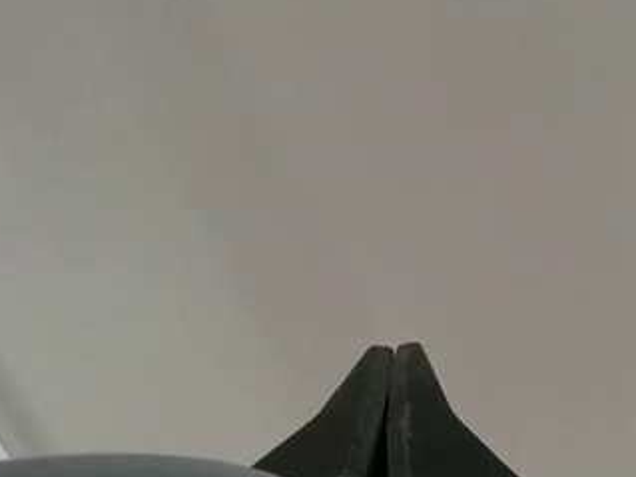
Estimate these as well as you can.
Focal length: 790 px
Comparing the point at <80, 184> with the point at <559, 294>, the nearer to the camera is the point at <559, 294>.
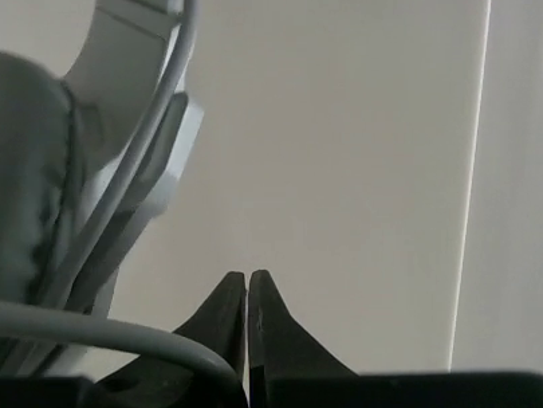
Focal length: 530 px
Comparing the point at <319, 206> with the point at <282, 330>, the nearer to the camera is the point at <282, 330>.
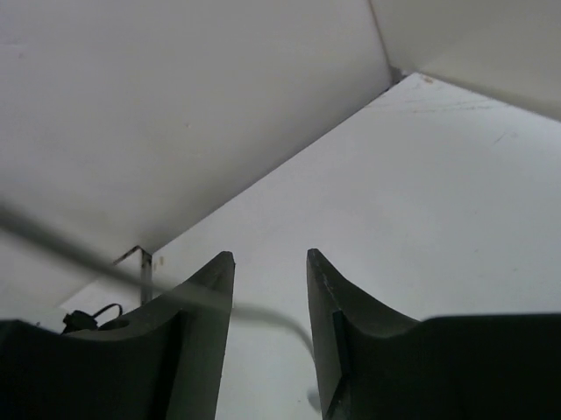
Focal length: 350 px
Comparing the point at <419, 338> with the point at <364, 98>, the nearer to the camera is the point at <419, 338>.
